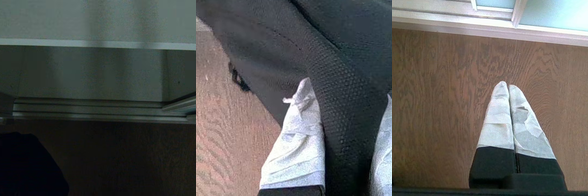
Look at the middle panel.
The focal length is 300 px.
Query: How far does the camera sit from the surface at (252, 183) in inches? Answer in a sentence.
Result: I'd say 22.4 inches.
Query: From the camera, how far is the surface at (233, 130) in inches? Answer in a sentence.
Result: It's roughly 22.7 inches from the lens.
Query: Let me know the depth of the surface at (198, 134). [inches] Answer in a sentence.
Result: The depth is 22.9 inches.
